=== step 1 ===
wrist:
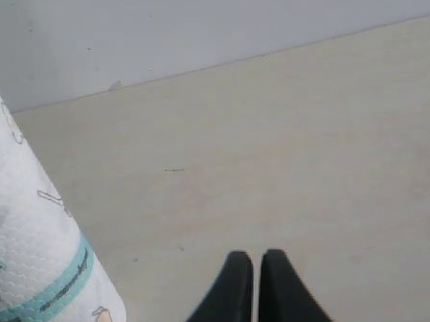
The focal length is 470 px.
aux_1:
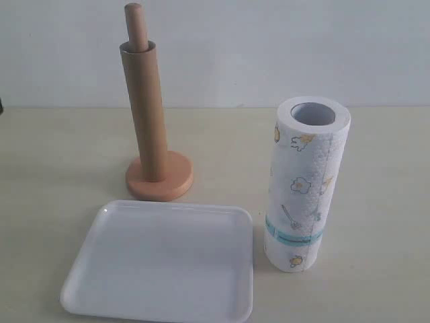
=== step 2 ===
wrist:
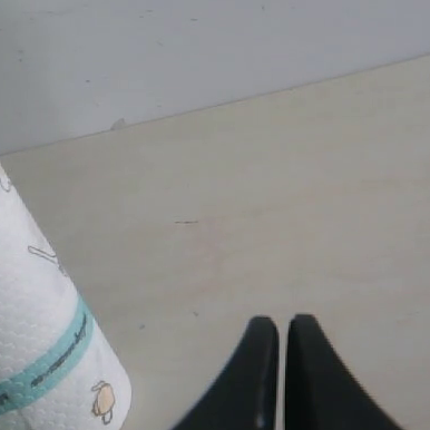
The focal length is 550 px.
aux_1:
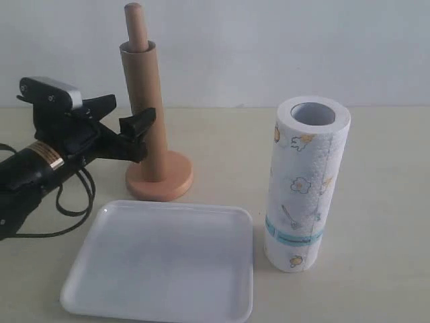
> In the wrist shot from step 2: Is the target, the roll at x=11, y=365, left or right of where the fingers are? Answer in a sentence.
To reach the roll at x=11, y=365, the hand has to go left.
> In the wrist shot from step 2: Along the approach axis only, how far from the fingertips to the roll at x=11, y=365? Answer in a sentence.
The approach-axis offset between the TCP and the roll at x=11, y=365 is 122 mm.
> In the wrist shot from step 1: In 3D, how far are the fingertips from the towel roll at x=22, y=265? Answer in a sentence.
The towel roll at x=22, y=265 lies roughly 192 mm from the fingertips.
